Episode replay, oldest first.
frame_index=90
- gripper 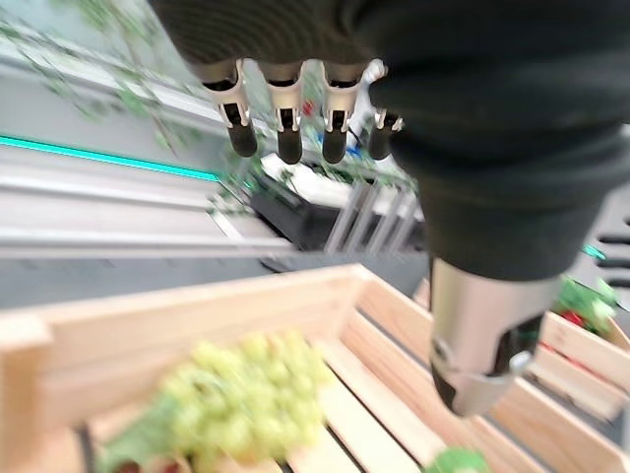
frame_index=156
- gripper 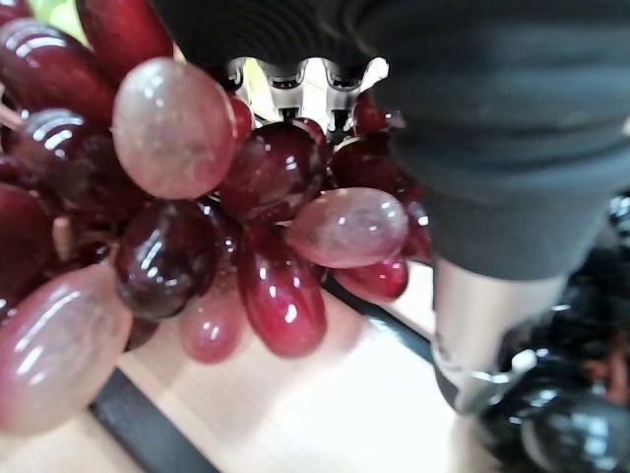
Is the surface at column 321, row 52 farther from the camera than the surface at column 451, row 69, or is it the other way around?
The surface at column 321, row 52.
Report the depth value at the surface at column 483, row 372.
0.081 meters.
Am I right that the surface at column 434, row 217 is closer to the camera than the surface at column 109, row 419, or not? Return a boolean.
True
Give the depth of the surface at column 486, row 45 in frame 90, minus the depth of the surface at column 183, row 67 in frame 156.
-0.030 meters.
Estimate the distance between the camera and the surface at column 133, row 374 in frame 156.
0.134 meters.
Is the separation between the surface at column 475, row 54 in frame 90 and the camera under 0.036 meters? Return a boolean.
False
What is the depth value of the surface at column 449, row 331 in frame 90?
0.085 meters.
